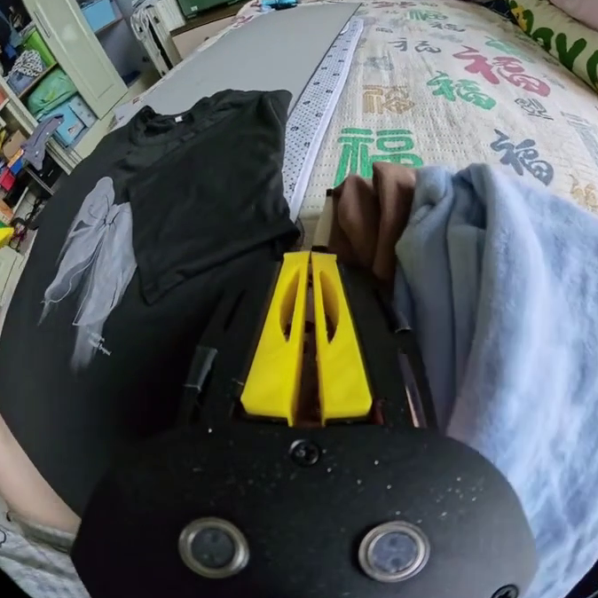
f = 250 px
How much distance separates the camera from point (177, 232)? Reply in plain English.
Point (177, 232) sits about 21.9 cm away.
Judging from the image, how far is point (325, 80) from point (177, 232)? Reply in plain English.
It's about 32.0 cm.
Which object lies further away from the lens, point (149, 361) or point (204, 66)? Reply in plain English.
My answer is point (204, 66).
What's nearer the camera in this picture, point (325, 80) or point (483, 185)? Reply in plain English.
Point (483, 185), it seems.
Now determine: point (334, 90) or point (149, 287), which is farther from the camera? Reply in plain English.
point (334, 90)
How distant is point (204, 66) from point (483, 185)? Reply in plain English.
They're about 69.2 cm apart.
